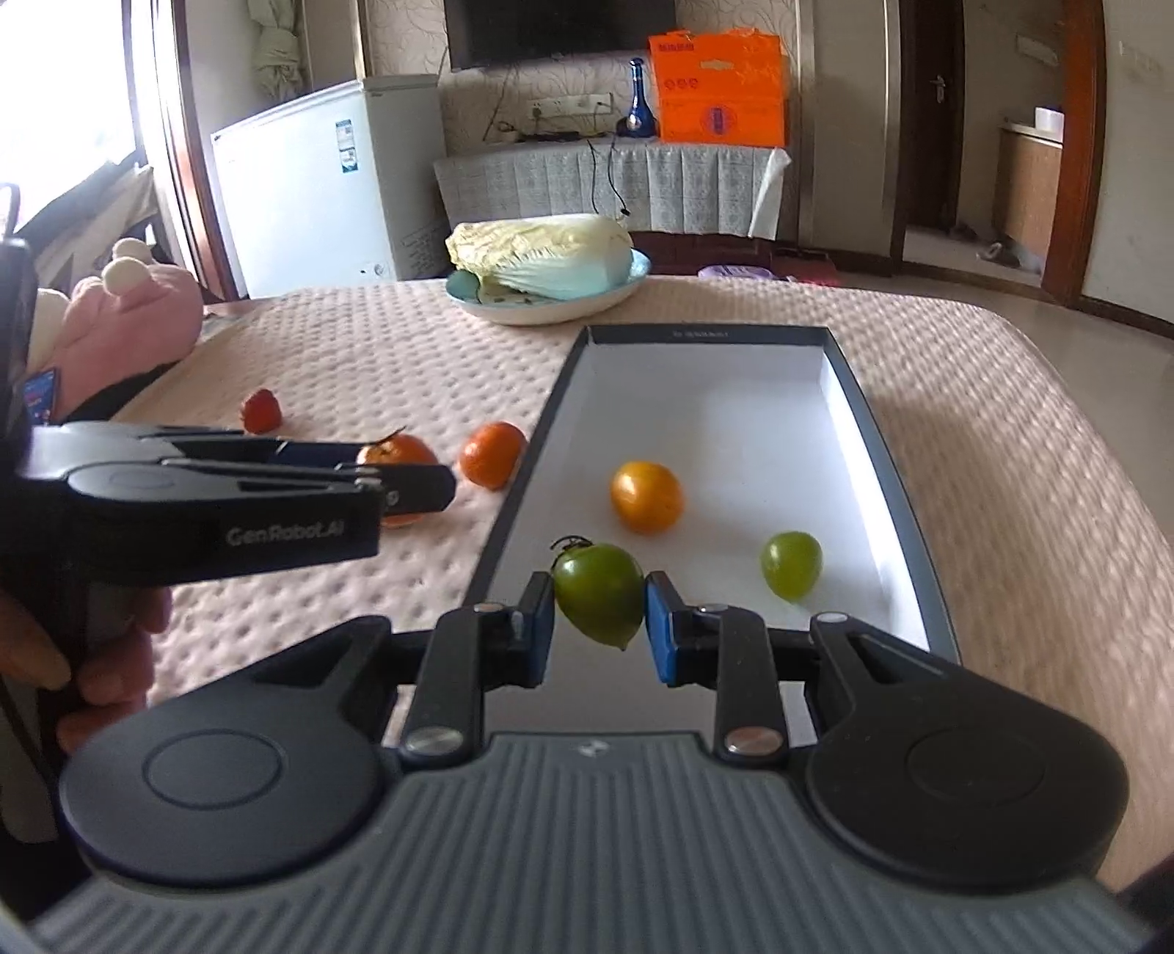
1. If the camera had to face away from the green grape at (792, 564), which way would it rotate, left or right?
left
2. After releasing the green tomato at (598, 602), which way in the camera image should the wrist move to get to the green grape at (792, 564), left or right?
right
